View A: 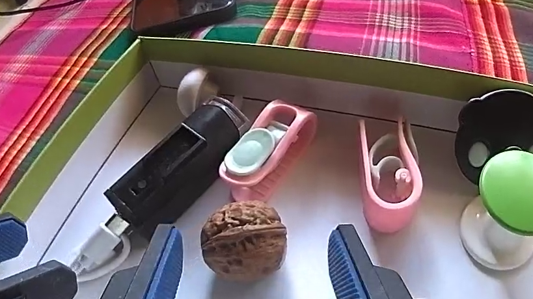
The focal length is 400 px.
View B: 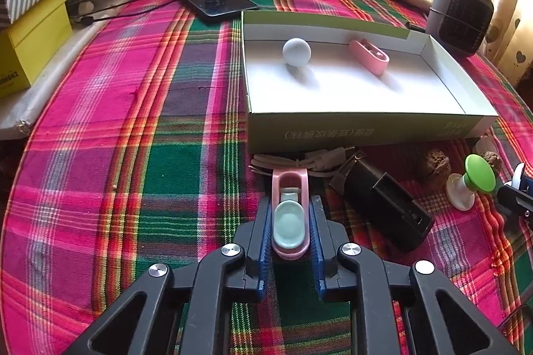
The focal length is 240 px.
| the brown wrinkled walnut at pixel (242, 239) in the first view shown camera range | 0.128 m |
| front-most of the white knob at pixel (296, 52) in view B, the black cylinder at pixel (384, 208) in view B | The black cylinder |
